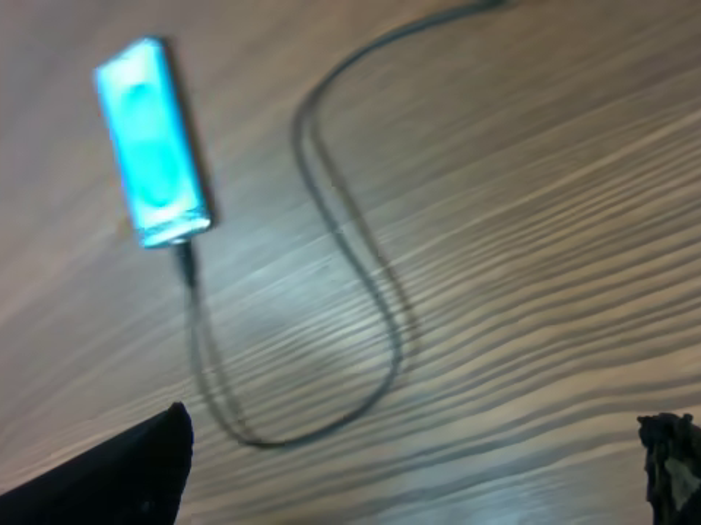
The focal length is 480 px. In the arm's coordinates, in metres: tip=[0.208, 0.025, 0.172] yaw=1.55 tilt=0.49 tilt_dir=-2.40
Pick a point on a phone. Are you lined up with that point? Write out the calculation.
Phone: at (167, 203)
Where the gripper would land: (534, 298)
Error right in the picture ≈ -0.271 m
Error up in the picture ≈ 0.054 m
Picture right, in the arm's axes = (cos(yaw), sin(yaw)) = (cos(1.55), sin(1.55)) = (0.021, 1.000)
Picture up, in the arm's axes = (-sin(yaw), cos(yaw)) = (-1.000, 0.021)
Move = error right * picture right + error up * picture up = -0.271 * (0.021, 1.000) + 0.054 * (-1.000, 0.021) = (-0.060, -0.270) m
New position = tip + move = (0.208, 0.025) + (-0.060, -0.270) = (0.148, -0.245) m
Length of the move = sqrt((-0.060)^2 + (-0.270)^2) = 0.277 m
Lined up (within 0.02 m)? 0.277 >= 0.02, so no
